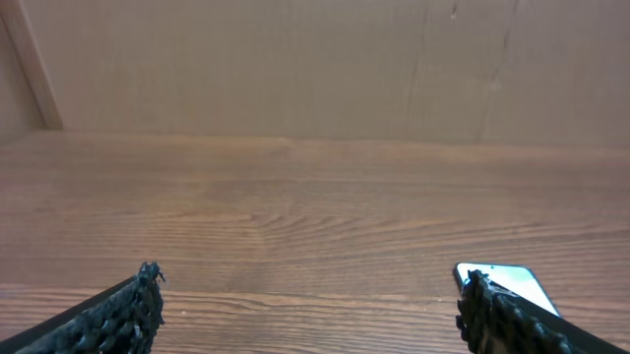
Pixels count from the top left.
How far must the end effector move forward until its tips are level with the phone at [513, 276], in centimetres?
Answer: 16.7 cm
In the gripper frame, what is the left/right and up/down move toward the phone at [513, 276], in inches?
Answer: right: 7.7 in, then down: 6.0 in
